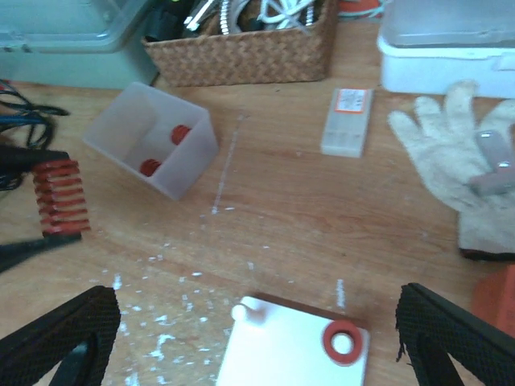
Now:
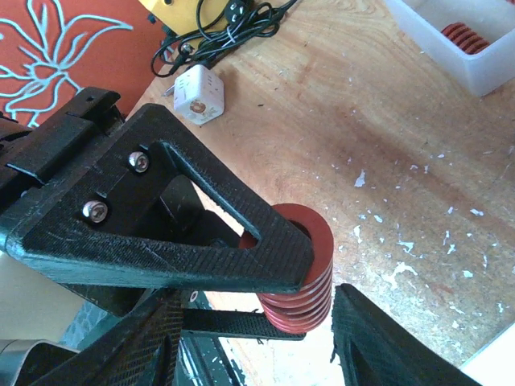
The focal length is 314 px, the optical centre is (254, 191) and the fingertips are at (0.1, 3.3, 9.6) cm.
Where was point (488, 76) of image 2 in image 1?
[170, 187]
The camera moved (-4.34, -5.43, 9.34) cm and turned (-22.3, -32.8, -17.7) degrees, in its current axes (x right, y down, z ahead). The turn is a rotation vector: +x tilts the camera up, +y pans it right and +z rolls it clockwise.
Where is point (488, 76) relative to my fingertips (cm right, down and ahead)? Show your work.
Match in image 1: (170, 187)
Lens distortion: small
With the camera's turn undone = (170, 187) rotated by (22.3, 32.8, 17.7) degrees = (383, 56)
Parallax in x = 383 - 488 = -105 px
Pixels from centre = 383 - 254 = 129 px
Depth = (focal length * move right - pixels from centre * move ahead) / parallax = (314 * (-4.34) - 129 * 9.34) / (-105) = (-1362.76 - 1204.86) / (-105) = -2567.62 / (-105) = 24.5 cm
Right of the camera: about 18.6 cm
Down from the camera: about -9.0 cm
Offset = (right, down, depth) - fingertips = (18.6, -9.0, 24.5) - (0.1, 3.3, 9.6) = (18.5, -12.3, 14.9) cm
Is that point where the fingertips would close? no
